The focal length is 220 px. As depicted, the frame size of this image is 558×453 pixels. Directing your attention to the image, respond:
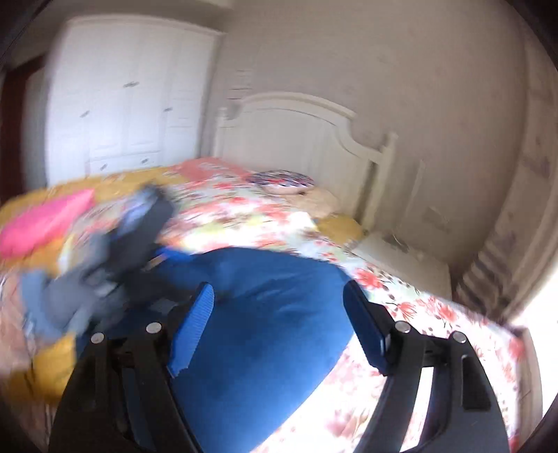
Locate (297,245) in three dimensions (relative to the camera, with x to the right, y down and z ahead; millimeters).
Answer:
(48, 39, 535)

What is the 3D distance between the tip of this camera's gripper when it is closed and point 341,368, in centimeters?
20.5

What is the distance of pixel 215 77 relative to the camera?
177.2cm

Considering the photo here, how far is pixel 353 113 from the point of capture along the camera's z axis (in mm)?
1064

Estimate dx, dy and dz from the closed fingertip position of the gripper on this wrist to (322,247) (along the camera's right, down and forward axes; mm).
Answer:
(112, 9, 419)

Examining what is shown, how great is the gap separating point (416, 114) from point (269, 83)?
43.35 inches

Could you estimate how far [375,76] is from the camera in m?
0.911

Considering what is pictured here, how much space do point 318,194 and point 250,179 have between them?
38.6cm

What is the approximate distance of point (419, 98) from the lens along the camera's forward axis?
0.797 m

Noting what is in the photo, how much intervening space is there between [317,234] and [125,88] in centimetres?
207.1

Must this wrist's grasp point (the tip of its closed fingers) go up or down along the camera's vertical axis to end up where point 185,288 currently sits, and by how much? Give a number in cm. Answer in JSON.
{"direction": "down", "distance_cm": 2.7}

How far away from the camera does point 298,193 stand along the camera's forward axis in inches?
44.74

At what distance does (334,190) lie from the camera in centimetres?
123.8

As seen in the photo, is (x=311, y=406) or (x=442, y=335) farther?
(x=442, y=335)

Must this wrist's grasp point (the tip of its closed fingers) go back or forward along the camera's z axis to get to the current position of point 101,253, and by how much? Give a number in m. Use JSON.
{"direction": "forward", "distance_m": 0.034}

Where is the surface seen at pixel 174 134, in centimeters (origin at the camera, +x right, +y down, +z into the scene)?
(-105.9, -97.5, 186.6)

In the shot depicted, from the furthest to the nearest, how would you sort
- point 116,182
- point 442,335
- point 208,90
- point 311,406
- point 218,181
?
point 208,90 → point 116,182 → point 218,181 → point 442,335 → point 311,406

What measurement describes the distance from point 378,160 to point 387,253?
0.488 meters

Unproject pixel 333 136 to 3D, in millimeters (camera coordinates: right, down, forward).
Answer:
(327, -550, 1154)

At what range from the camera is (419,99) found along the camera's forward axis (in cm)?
79.9

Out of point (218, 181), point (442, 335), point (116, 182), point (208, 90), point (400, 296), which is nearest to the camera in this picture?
point (442, 335)

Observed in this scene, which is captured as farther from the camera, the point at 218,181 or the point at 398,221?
the point at 398,221

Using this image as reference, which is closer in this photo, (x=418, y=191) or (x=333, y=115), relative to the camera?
(x=418, y=191)

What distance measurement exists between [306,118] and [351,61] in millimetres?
503

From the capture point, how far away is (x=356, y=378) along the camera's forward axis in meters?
0.226

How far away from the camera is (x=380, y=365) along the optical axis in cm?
7.0

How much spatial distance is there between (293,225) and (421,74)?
110.3 cm
